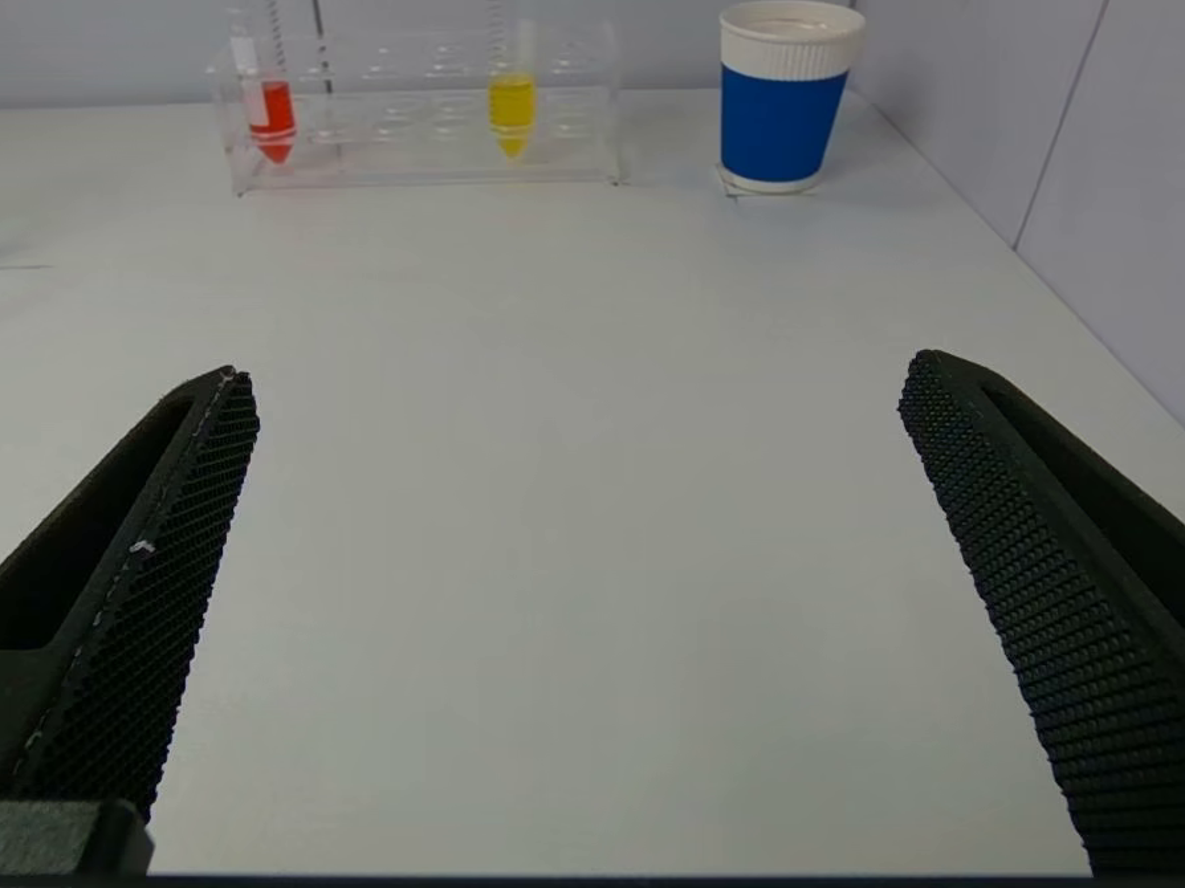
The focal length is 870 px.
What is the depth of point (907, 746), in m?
0.228
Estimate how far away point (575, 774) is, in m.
0.226
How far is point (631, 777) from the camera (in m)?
0.225
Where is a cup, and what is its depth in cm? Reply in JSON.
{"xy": [786, 37], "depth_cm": 44.0}
